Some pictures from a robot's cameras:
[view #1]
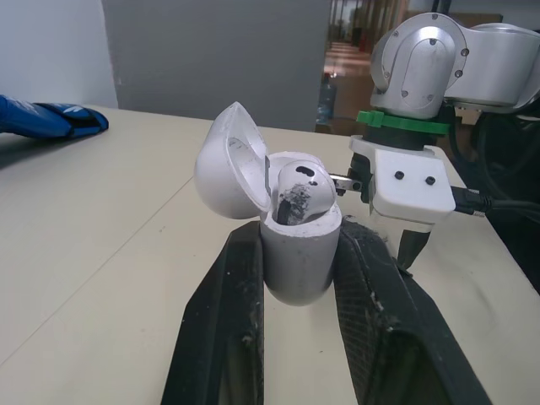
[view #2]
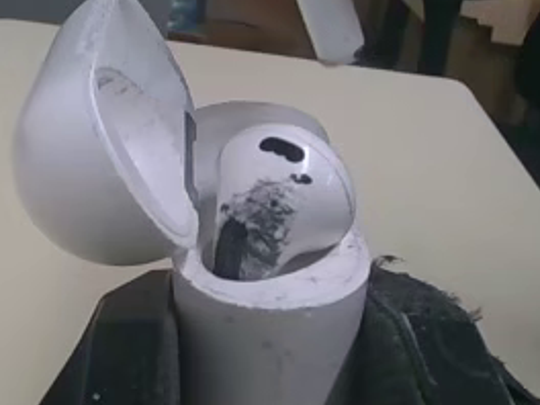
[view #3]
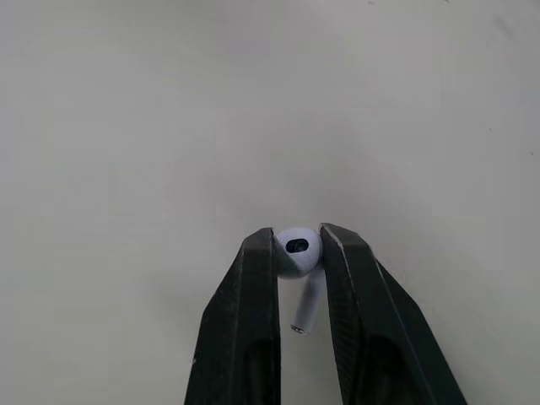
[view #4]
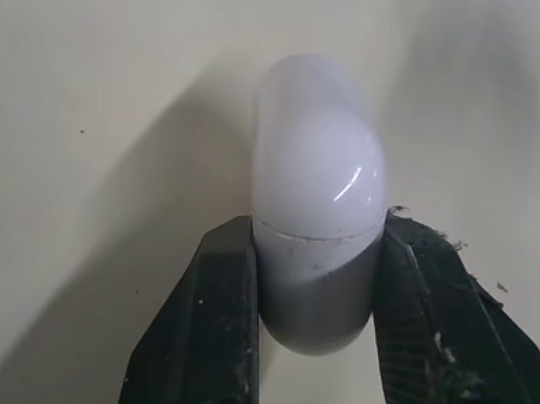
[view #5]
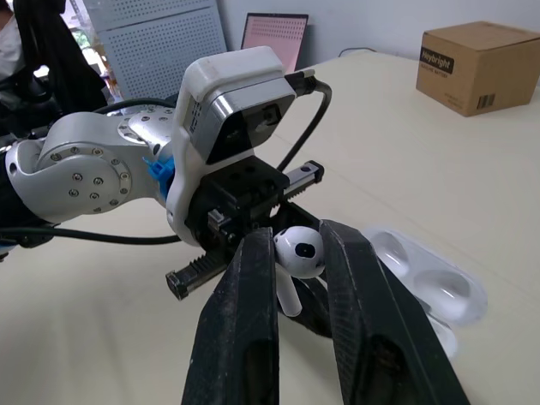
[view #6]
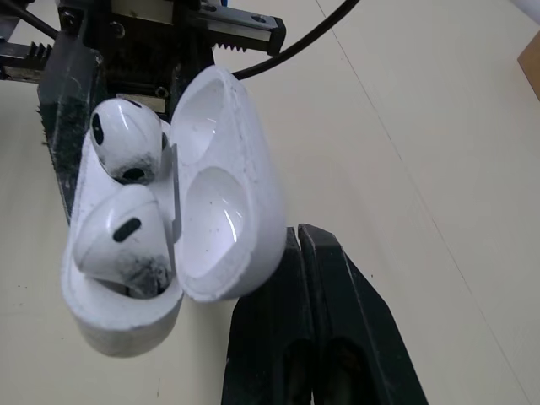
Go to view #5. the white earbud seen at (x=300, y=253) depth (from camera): 9.6 cm
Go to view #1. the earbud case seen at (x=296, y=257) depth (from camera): 7.8 cm
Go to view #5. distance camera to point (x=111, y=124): 22.7 cm
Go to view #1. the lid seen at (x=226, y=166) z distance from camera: 7.6 cm
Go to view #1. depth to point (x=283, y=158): 9.1 cm
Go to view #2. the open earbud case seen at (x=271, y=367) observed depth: 7.8 cm
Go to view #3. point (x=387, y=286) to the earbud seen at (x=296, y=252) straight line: 3.0 cm
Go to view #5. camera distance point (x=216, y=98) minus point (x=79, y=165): -7.8 cm
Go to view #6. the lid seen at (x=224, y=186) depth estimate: 6.0 cm
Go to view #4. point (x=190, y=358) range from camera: 6.3 cm
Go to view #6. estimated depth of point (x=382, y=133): 37.8 cm
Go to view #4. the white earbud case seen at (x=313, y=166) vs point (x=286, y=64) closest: the white earbud case seen at (x=313, y=166)
